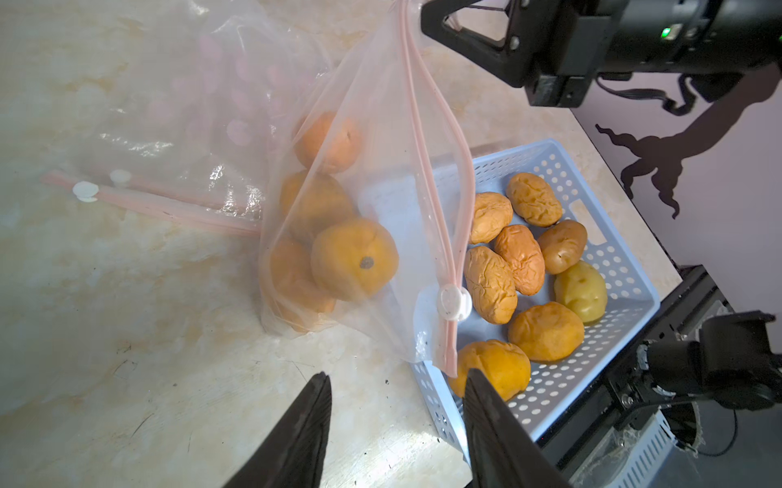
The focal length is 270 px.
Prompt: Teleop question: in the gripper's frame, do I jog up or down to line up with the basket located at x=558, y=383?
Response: down

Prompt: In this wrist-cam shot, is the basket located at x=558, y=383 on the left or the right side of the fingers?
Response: right

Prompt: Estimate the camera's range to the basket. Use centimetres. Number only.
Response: 27.9

